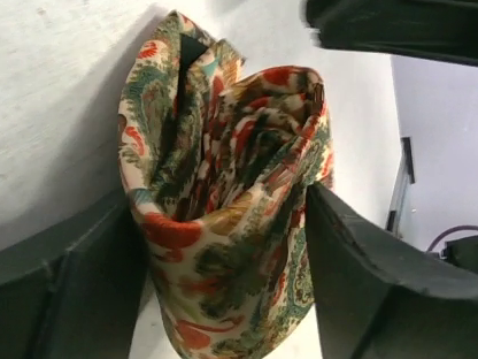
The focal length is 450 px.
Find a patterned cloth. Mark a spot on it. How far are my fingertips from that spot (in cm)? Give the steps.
Where the fingertips would meet: pixel (228, 188), depth ≈ 14.9 cm
Patterned cloth: pixel (221, 153), depth ≈ 16.0 cm
Forward = object depth − fingertip depth = 16.0 − 14.9 = 1.1 cm
Right of the fingertips ≈ -0.3 cm
Down from the fingertips ≈ -1.1 cm
Total distance = √(forward² + right² + down²) = √(1.1² + (-0.3)² + (-1.1)²) = 1.6 cm
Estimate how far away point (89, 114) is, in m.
0.141
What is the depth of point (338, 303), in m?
0.079
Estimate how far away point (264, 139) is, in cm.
15.7
